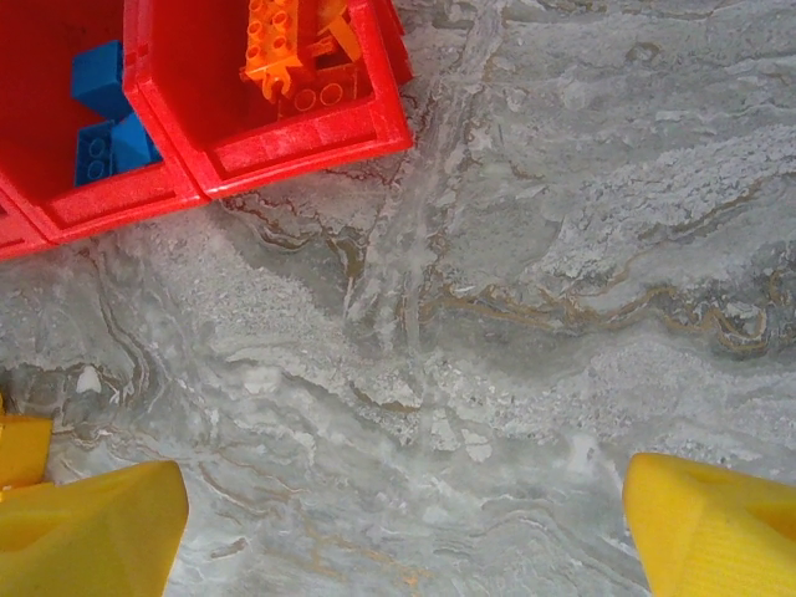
**Where does the blue brick @ (97, 90) sit laterally compared with the fingertips? A rough figure will do. Reply in plain English.**
In the left-right direction, the blue brick @ (97, 90) is displaced from the claw by 0.20 m to the left.

**Tell me the distance from the camera to the blue brick @ (97, 90). A rough figure will do. Reply in plain English.**
From the viewpoint of this photo, the blue brick @ (97, 90) is 0.31 m away.

